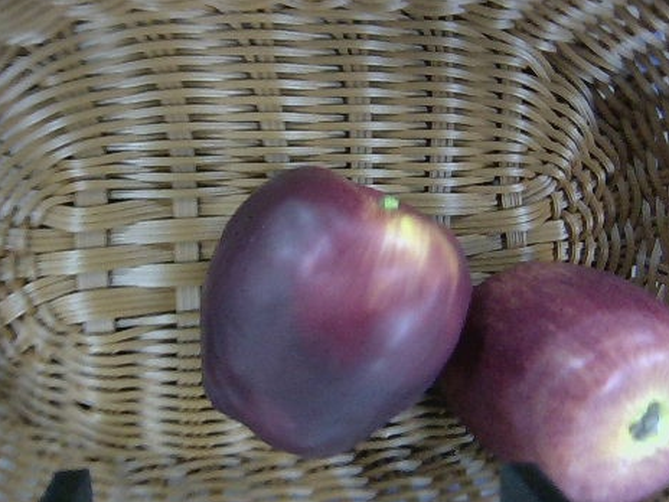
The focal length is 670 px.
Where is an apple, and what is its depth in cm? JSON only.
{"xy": [336, 293], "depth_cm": 17.6}
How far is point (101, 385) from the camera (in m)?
0.245
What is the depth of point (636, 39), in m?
0.233
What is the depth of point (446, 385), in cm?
24.9
